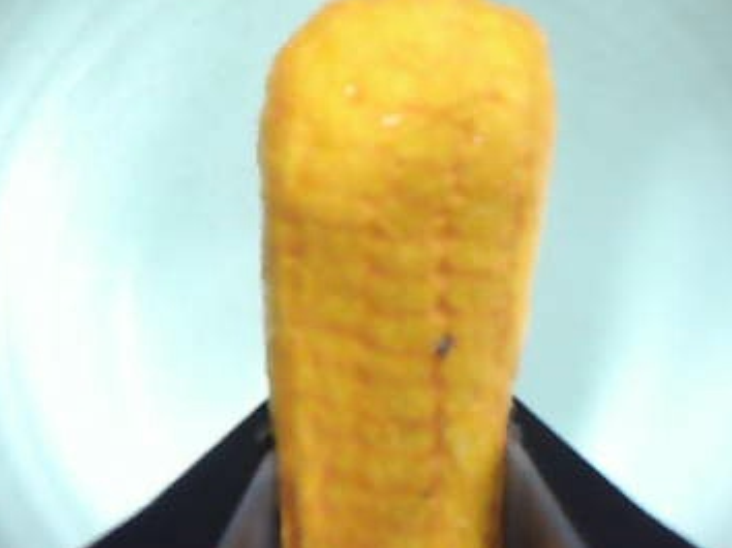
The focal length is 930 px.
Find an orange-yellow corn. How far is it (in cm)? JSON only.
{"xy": [408, 112], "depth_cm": 9.2}
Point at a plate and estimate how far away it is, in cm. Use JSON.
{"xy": [40, 338], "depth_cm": 18.1}
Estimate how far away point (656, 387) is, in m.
0.196
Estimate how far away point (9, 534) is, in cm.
18.3
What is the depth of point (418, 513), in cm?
10.3
